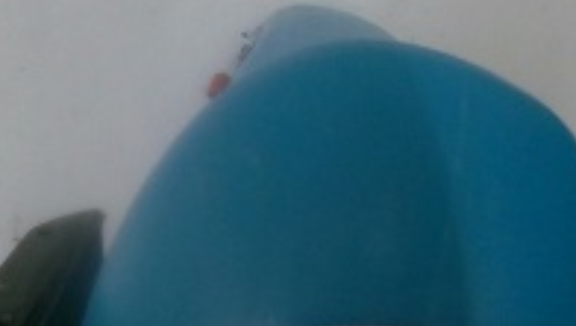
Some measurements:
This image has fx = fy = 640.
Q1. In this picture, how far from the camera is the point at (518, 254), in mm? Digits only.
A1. 70

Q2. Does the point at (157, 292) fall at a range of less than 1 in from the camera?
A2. No.

